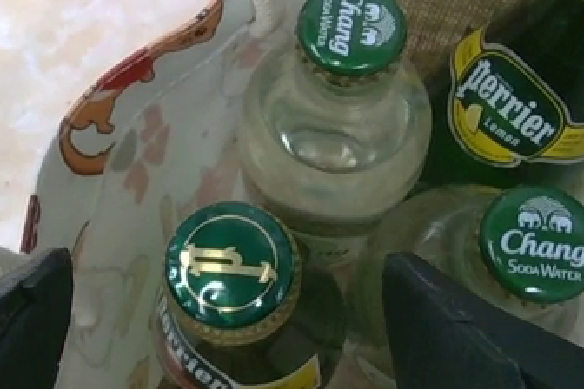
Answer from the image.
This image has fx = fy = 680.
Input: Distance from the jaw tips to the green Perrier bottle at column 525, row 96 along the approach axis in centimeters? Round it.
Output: 6
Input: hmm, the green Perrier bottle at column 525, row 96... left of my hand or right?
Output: right
